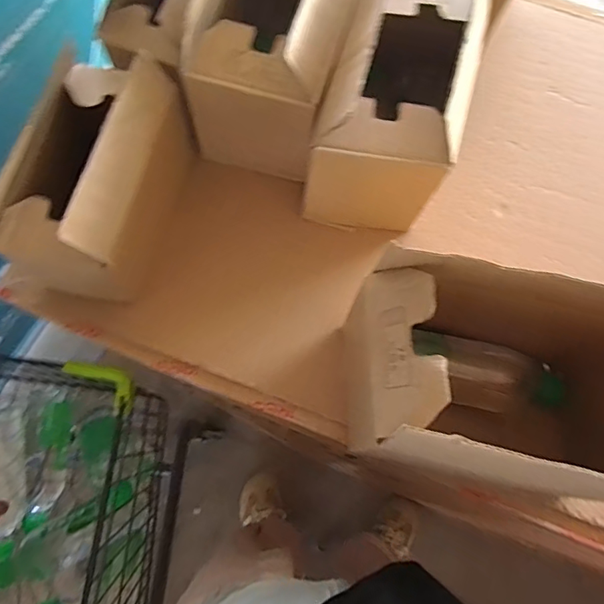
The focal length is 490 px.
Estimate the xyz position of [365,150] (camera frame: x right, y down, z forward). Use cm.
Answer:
(5.9, -14.2, 44.1)

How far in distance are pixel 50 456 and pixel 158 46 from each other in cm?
70.7

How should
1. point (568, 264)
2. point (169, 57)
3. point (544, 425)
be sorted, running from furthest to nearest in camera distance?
point (568, 264) > point (544, 425) > point (169, 57)

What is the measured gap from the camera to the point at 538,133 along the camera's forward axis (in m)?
0.627

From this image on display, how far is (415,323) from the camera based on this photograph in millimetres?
353

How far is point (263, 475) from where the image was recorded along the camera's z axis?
1.256 metres

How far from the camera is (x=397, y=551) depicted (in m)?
1.177

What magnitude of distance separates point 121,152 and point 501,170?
0.455 meters

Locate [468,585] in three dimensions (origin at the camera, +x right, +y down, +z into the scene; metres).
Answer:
(0.386, 0.642, 1.217)

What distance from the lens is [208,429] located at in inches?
48.17

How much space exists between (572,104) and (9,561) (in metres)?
0.980

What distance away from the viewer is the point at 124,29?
470 mm

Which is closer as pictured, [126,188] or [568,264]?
[126,188]

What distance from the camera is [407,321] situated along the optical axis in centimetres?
35.6

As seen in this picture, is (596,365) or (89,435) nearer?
(596,365)

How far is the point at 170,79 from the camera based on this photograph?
44.2 cm

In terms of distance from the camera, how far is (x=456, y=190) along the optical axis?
59.9 centimetres

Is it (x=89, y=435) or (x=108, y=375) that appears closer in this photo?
(x=108, y=375)

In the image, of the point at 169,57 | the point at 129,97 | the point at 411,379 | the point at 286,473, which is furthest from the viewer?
the point at 286,473

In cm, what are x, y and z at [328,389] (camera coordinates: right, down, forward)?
(2.8, 8.7, 53.0)

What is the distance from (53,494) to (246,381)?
1.470 feet

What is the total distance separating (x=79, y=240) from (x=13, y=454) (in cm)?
52.2

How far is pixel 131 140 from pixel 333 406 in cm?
32.4
